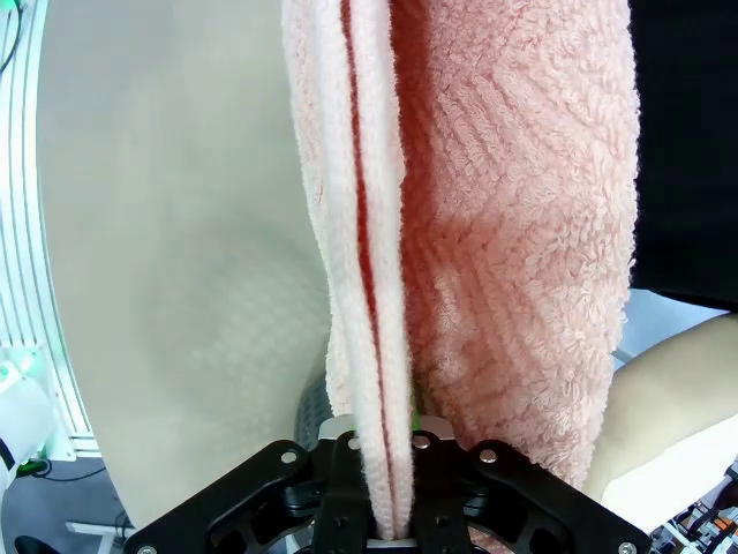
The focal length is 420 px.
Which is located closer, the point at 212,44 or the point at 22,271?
the point at 212,44

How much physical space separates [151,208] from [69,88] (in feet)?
0.637

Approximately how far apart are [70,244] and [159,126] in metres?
0.182

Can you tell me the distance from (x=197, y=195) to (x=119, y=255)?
4.85 inches

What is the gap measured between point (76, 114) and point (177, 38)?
0.495ft

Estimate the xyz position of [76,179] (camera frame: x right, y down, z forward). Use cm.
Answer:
(-35.1, -12.6, 40.0)

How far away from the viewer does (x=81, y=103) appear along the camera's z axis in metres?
0.378

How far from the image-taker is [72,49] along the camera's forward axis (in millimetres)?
353

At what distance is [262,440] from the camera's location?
544 mm

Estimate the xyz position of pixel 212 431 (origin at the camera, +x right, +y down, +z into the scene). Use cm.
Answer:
(-21.8, 20.1, 52.3)

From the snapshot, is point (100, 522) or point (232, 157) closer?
point (232, 157)

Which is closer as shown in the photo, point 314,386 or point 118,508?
point 314,386

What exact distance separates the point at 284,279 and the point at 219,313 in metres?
0.090

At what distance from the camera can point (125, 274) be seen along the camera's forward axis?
445 mm

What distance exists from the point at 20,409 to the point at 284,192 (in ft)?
1.906

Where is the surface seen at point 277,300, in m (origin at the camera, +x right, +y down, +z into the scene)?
(-0.114, 0.019, 0.499)

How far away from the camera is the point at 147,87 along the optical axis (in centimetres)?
39.6

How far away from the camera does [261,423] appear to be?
1.760 ft

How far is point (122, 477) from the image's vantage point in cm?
50.9

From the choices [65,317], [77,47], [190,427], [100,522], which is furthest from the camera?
[100,522]

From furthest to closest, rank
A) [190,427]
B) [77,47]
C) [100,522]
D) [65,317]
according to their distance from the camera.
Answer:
1. [100,522]
2. [190,427]
3. [65,317]
4. [77,47]

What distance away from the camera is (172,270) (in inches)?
18.07

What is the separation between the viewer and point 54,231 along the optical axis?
407 millimetres
